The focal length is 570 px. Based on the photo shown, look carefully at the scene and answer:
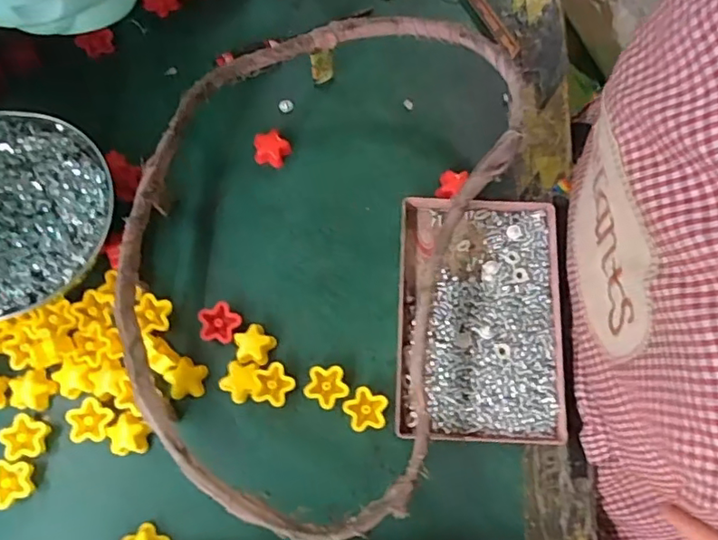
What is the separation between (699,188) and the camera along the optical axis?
198mm

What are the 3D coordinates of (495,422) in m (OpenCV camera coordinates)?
(0.087, 0.097, 0.357)

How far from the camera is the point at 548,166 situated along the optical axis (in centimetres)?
42.0

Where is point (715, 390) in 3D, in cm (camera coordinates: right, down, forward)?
(12.1, 4.1, 18.9)

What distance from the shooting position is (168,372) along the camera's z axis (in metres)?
0.360

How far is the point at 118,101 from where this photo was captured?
16.70 inches

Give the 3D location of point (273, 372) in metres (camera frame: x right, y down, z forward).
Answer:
(-0.054, 0.066, 0.364)

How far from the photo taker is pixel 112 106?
42.3 cm

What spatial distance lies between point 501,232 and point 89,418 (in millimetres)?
294

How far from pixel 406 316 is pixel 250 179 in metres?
0.150

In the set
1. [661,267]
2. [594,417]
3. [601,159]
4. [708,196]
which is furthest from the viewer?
[594,417]

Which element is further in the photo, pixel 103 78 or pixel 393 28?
pixel 103 78

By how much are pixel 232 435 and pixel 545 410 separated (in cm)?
20.0

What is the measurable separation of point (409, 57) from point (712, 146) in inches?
11.51

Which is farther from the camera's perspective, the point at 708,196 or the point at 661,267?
the point at 661,267

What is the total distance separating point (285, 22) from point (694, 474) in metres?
0.409

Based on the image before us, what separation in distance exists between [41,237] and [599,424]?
1.160 ft

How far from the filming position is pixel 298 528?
0.989 feet

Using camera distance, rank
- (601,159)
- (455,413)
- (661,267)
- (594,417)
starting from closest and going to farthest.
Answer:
1. (661,267)
2. (601,159)
3. (594,417)
4. (455,413)

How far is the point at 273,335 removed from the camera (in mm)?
380

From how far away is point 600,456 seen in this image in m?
0.332

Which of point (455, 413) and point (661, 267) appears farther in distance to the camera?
point (455, 413)

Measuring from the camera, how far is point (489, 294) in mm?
382
